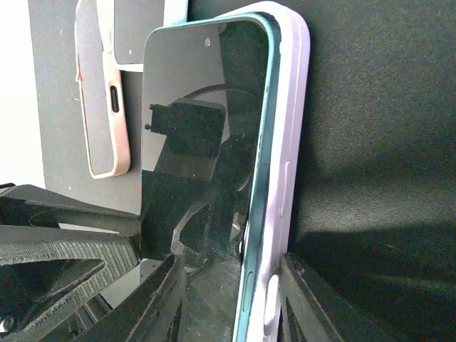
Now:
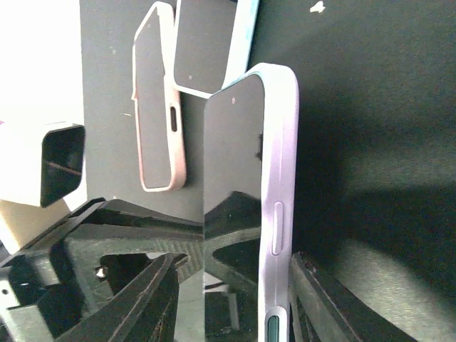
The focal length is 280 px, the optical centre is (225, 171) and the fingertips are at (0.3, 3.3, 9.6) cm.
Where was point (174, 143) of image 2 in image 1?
[116, 125]
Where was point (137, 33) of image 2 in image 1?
[77, 8]
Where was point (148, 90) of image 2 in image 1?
[90, 70]
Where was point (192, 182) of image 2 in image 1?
[136, 167]
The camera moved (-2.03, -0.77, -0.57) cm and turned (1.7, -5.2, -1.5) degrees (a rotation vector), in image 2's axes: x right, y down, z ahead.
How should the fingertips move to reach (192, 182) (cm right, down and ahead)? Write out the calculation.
Match in image 1: (136, 167)
Lens distortion: small
Without the rotation = (136, 167) rotated by (-1.7, 5.2, 1.5) degrees = (163, 173)
Disparity in x = 163 − 192 = -29 px
Pixels from centre = 163 − 225 = -62 px
Depth = (focal length × move right − pixels from centre × move ahead) ÷ disparity = (280 × (-2.03) − (-62) × (-0.57)) ÷ (-29) = (-568.4 − 35.34) ÷ (-29) = -603.74 ÷ (-29) = 20.8 cm
Right of the camera = (x − centre x) × depth ÷ focal length = (192 − 225) × 20.8 ÷ 280 = -2.5 cm
Down from the camera = (y − centre y) × depth ÷ focal length = (182 − 171) × 20.8 ÷ 280 = 0.8 cm
Offset = (right, down, depth) − fingertips = (-2.5, 0.8, 20.8) − (0.3, 3.3, 9.6) = (-2.8, -2.5, 11.2) cm
Between the fingers? no
